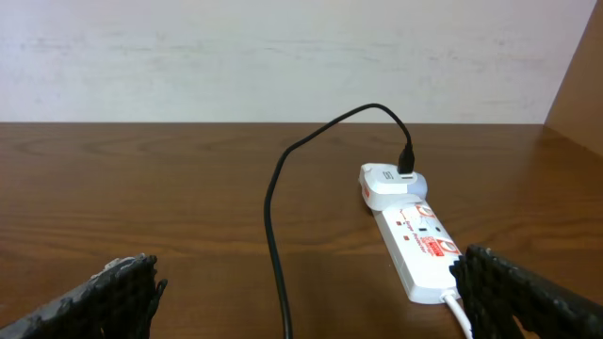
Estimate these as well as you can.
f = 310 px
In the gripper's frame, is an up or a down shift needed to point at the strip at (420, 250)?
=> Down
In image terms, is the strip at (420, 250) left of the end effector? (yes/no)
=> No
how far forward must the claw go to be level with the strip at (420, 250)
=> ~16.7 cm
